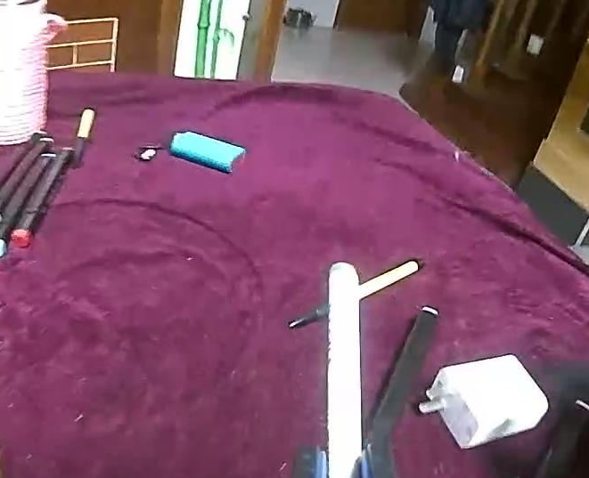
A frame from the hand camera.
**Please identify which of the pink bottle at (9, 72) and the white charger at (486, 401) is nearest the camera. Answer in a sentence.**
Pretty sure it's the white charger.

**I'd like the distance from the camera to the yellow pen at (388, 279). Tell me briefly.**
About 41.7 cm.

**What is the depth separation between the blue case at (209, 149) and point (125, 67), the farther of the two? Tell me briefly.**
69.2 cm more distance.

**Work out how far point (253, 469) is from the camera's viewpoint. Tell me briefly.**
Depth: 26.0 cm.

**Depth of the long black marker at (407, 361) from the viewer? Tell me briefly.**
Somewhere near 33.1 cm.

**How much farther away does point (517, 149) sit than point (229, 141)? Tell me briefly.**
by 205.7 cm

